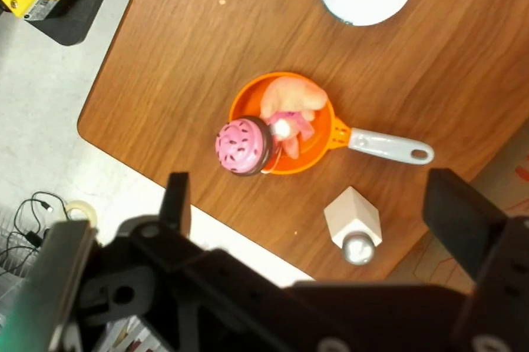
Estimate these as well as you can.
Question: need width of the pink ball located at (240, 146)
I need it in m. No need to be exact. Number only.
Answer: 0.04

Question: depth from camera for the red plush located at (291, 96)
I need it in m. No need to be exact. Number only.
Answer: 0.34

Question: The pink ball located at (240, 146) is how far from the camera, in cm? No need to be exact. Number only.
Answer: 33

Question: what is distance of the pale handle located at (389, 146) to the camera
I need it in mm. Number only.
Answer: 340

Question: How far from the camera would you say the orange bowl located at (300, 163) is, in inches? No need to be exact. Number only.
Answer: 15

